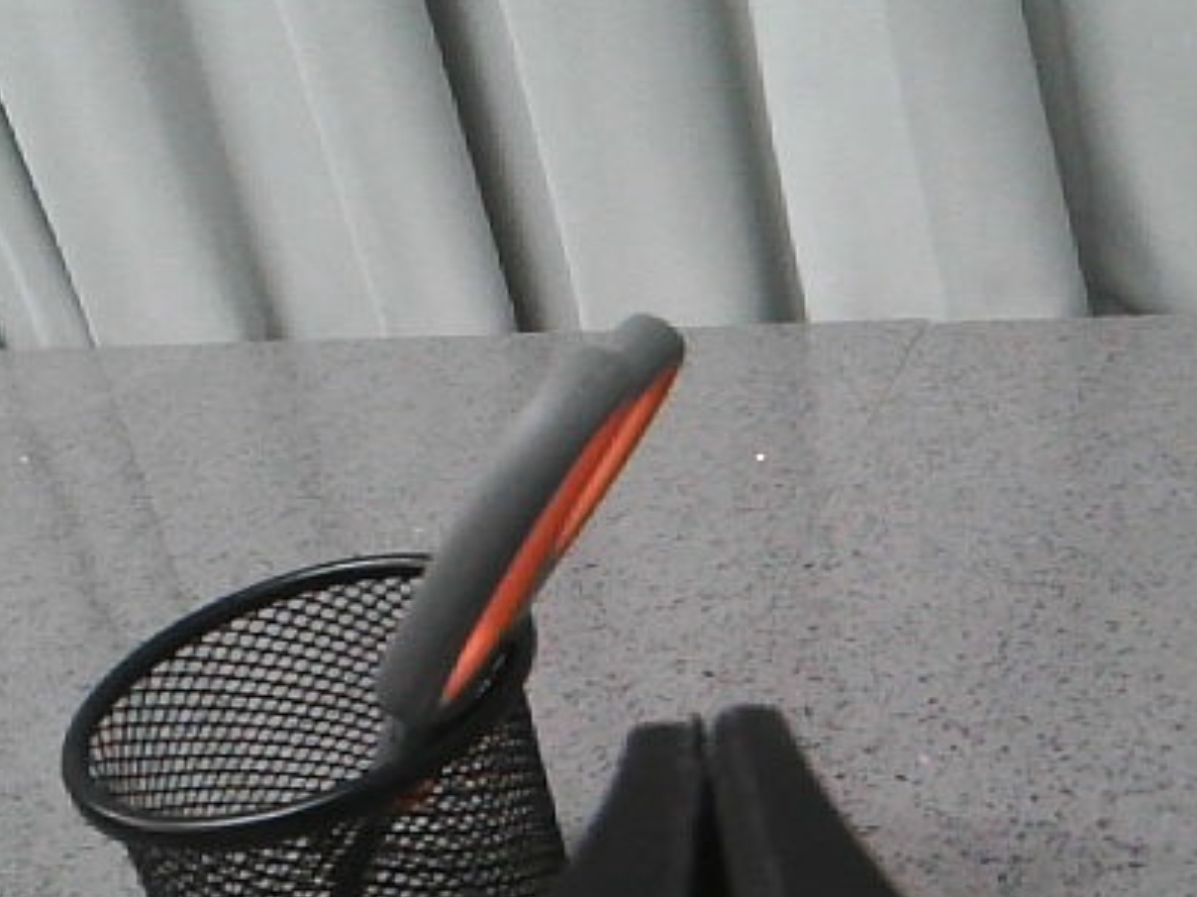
depth to the scissors - 0.199 m.
the scissors end-to-end length - 0.071 m.
depth at the bucket - 0.240 m.
